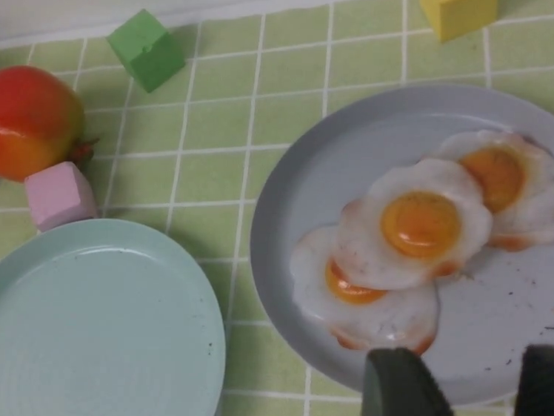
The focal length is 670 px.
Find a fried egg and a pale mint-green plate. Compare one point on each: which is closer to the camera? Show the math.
Fried egg: at (375, 318), depth: about 35.4 cm
Pale mint-green plate: at (75, 390), depth: about 40.0 cm
Depths: 35.4 < 40.0
Closer to the camera: fried egg
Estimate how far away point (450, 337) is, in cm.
34.3
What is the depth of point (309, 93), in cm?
44.1
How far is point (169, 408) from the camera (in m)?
0.375
